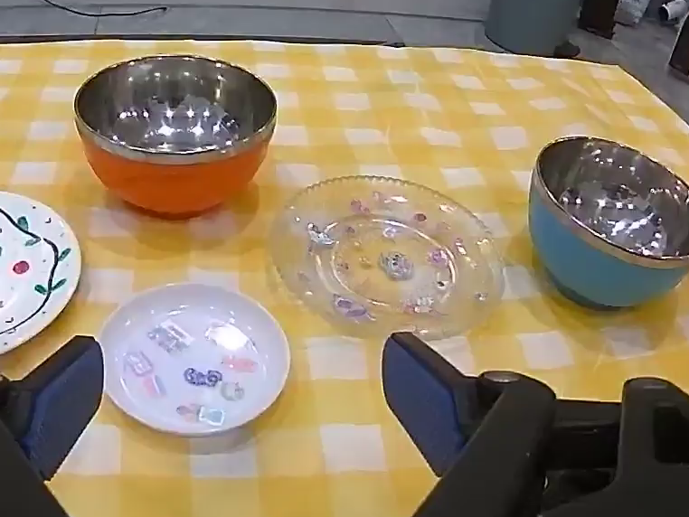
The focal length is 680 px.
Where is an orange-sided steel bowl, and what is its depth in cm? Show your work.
Location: (155, 160)
Edges: (80, 136), (271, 136)
Apparent size = 271 - 80 = 191 px
Real size: about 11.7 cm
Distance from the camera = focal length * real size / apparent size = 680 * 11.7 / 191 = 41.7 cm
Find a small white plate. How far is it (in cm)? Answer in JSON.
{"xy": [195, 360], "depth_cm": 35.3}
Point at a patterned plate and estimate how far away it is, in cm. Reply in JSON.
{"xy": [0, 258], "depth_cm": 40.1}
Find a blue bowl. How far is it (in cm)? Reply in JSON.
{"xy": [588, 192], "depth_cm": 41.8}
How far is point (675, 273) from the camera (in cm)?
34.4
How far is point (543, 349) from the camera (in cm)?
37.5
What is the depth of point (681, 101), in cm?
163.3
